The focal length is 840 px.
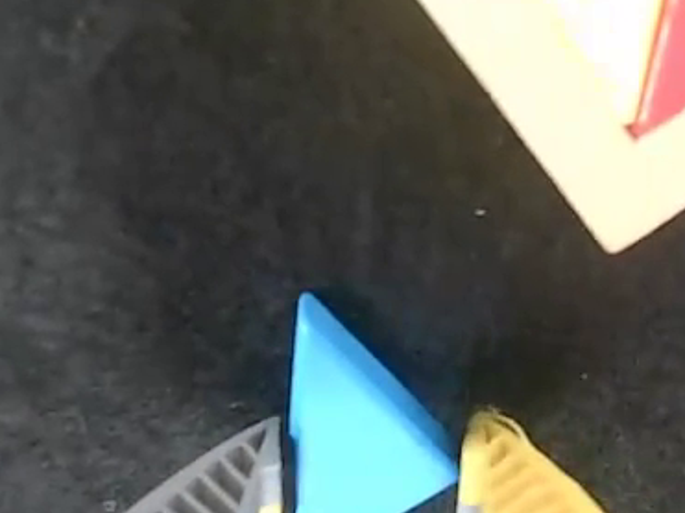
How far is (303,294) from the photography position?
4.47 inches

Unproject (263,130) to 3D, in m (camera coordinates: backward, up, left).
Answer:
(-0.108, 0.016, 0.010)

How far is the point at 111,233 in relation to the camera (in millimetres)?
115

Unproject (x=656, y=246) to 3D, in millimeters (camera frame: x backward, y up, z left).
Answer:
(-108, 1, -40)

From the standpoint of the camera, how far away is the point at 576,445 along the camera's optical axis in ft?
0.39

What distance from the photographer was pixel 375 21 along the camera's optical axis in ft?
0.34

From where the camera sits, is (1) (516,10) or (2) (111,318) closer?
(1) (516,10)

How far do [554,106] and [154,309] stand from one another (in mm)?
61

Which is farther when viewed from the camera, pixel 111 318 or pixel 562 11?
pixel 111 318

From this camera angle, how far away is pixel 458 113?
0.344ft

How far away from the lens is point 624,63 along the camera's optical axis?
0.320 ft

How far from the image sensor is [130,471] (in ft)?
0.42

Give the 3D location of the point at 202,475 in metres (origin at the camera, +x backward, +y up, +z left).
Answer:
(-0.105, -0.028, 0.018)

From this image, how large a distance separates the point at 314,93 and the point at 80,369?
0.177 ft

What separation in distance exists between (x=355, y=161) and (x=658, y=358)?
49 mm

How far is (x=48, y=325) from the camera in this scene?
12.1 cm

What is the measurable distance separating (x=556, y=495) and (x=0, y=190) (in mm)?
82

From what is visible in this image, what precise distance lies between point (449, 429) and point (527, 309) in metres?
0.02

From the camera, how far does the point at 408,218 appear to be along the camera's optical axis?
110 mm

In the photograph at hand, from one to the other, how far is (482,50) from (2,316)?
0.246 ft
